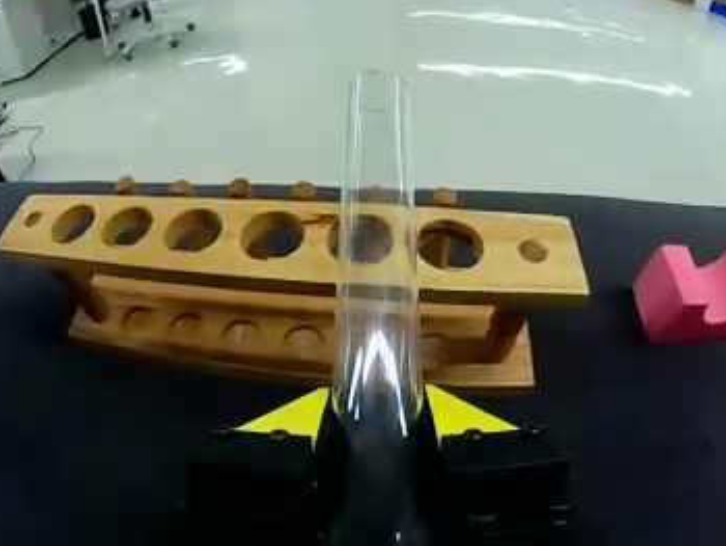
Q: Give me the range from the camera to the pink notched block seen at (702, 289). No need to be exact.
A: 18cm
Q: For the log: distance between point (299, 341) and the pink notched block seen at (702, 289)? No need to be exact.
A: 21cm
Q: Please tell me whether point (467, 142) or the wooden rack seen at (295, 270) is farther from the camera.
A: Point (467, 142)
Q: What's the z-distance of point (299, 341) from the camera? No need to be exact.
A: 20cm
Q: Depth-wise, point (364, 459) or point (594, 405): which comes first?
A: Point (364, 459)
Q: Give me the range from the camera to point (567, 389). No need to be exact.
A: 19cm
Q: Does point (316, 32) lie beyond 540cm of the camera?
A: No
